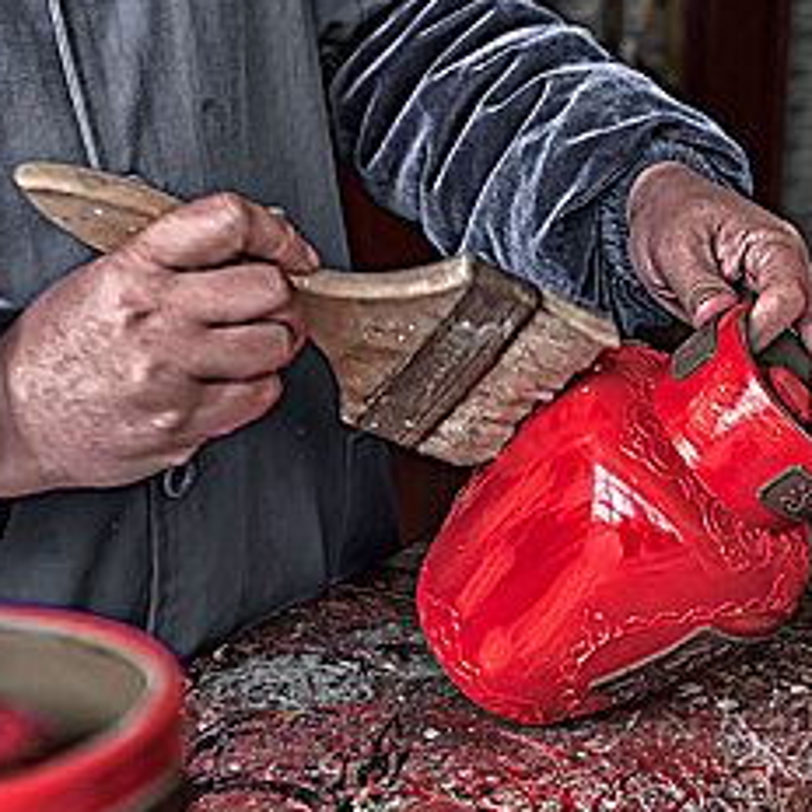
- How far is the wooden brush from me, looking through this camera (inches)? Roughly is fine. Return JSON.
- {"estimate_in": 33}
